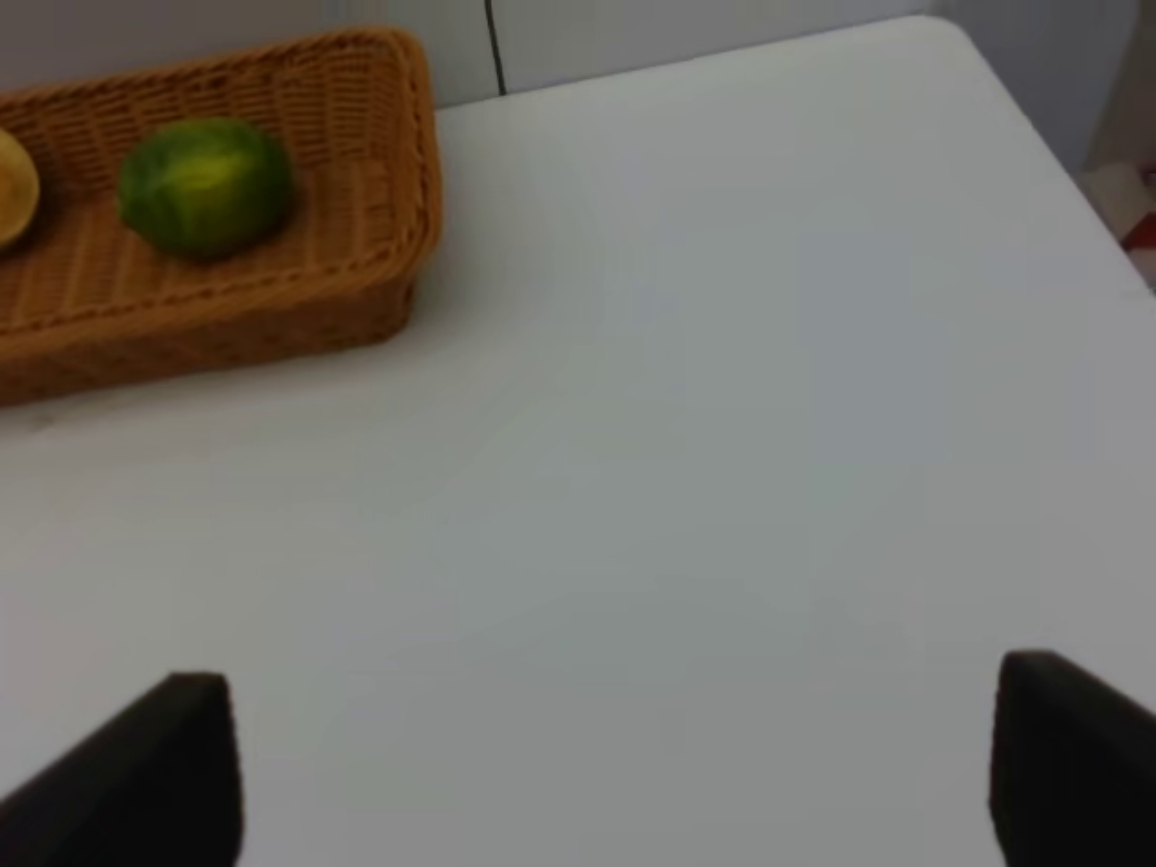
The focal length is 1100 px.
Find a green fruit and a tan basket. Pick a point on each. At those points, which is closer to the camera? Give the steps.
Green fruit: at (206, 185), depth ≈ 52.7 cm
Tan basket: at (98, 311), depth ≈ 47.0 cm
Comparison: 47.0 < 52.7
Closer: tan basket
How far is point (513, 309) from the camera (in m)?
0.534
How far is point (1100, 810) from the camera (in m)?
0.096
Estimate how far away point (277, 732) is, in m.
0.405
